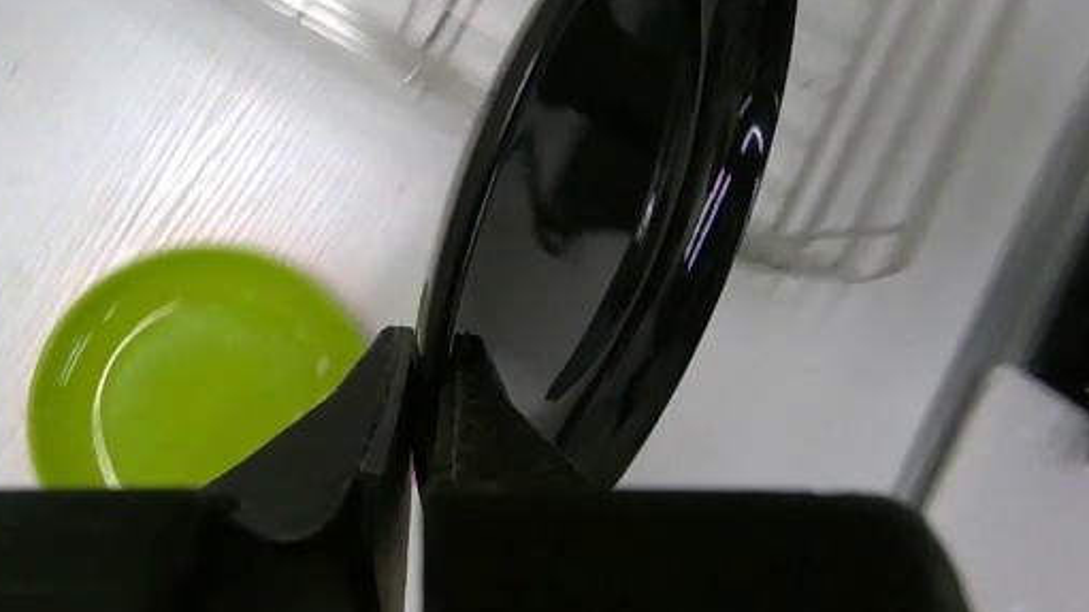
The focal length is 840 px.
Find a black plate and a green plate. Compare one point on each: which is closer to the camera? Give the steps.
Black plate: pixel (604, 190), depth ~ 19.0 cm
Green plate: pixel (197, 350), depth ~ 38.6 cm
Depths: 19.0 < 38.6
Closer: black plate
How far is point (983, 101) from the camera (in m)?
0.462
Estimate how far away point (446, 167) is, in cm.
41.7
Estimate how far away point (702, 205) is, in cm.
21.2
